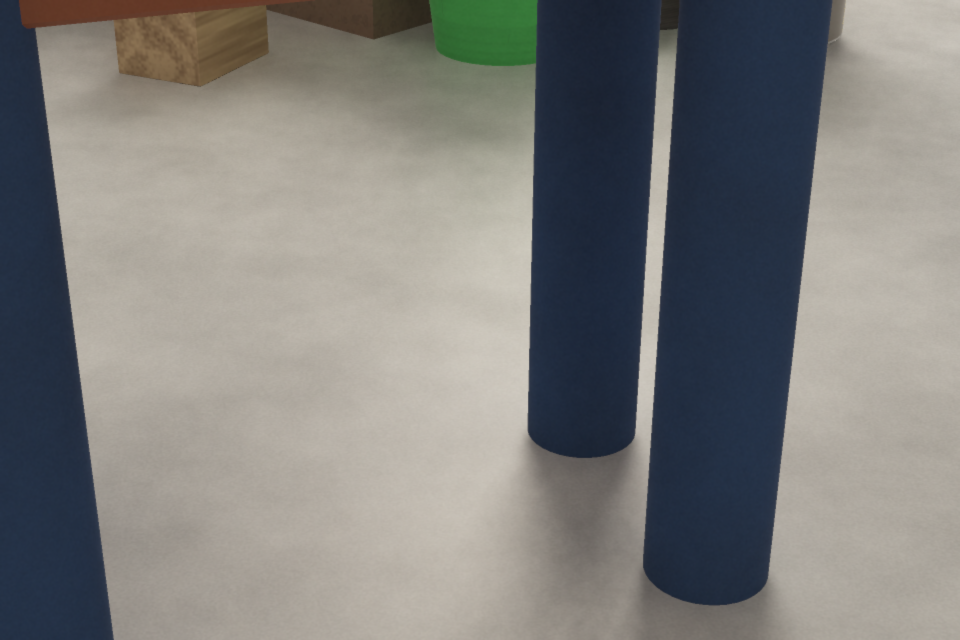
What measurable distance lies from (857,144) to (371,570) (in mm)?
322

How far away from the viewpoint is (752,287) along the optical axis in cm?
29.6

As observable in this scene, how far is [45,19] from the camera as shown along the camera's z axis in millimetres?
229

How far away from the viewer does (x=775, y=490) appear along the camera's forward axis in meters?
0.325

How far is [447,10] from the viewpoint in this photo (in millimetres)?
667

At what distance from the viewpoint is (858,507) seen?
36.4 centimetres

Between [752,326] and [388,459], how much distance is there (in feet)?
0.384

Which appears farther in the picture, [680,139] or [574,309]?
[574,309]

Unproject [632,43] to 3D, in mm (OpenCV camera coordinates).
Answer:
(34, -61, 336)

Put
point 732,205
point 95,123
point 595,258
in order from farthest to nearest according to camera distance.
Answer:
point 95,123, point 595,258, point 732,205

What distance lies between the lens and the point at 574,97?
34.2cm

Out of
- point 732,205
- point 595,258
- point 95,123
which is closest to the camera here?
point 732,205

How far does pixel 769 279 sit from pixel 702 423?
3.4cm

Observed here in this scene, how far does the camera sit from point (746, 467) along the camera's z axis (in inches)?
12.39

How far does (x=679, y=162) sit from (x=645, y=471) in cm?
10.8

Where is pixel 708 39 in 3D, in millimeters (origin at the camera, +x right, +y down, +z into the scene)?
(41, -51, 277)

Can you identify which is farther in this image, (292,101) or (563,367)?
(292,101)

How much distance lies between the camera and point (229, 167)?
560 mm

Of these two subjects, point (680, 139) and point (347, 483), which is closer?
point (680, 139)

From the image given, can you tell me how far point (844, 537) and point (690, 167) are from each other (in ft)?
0.362

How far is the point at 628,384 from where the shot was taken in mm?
379

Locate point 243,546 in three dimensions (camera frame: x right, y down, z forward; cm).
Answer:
(-5.4, 5.2, 34.8)

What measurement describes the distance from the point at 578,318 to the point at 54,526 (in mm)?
147
